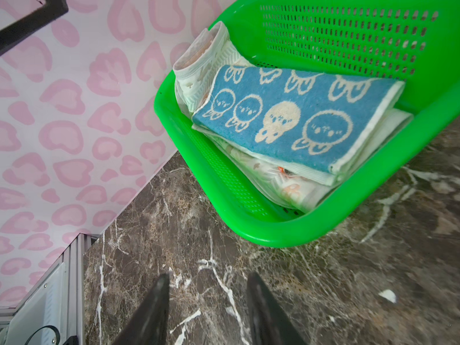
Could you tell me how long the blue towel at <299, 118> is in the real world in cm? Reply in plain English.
It measures roughly 25.8 centimetres.
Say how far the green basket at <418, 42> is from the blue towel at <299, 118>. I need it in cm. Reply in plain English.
Around 11.7 centimetres, point to point.
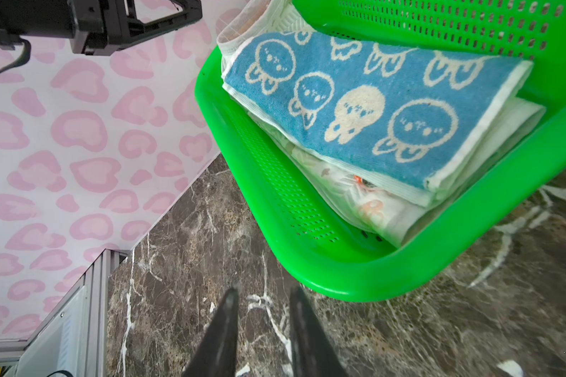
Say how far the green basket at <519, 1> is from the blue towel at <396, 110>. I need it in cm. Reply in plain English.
Around 10.4 centimetres, point to point.
